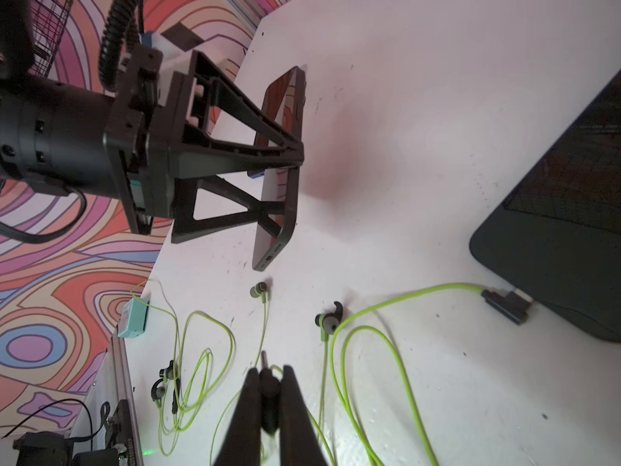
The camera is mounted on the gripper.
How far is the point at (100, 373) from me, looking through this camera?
About 51.9 centimetres
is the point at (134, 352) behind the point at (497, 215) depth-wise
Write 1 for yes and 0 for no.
1
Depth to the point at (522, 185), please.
About 16.8 centimetres
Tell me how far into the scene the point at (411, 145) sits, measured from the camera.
About 22.3 centimetres
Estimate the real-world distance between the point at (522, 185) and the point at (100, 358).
About 78.3 centimetres
